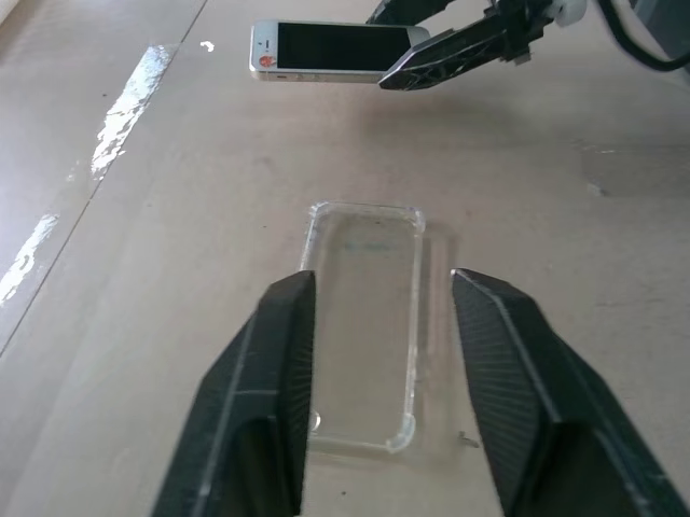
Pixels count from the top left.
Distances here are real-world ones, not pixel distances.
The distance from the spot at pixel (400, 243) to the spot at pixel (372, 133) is 9.2 cm.
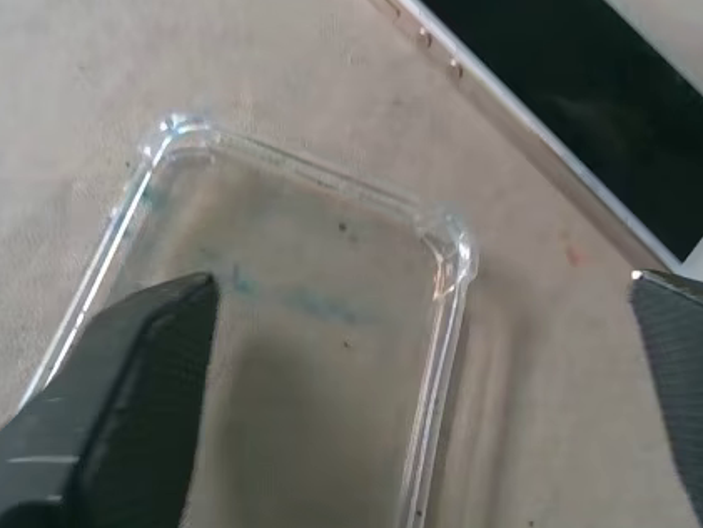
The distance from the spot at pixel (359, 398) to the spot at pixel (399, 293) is 2.3 cm.
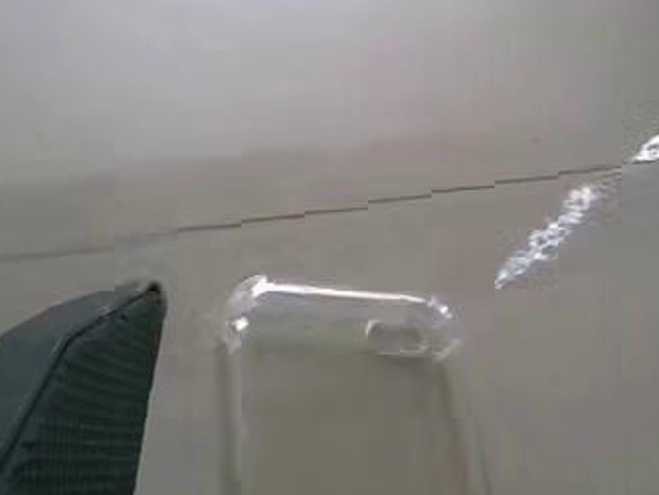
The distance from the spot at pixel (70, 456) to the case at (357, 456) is 11.4 cm.
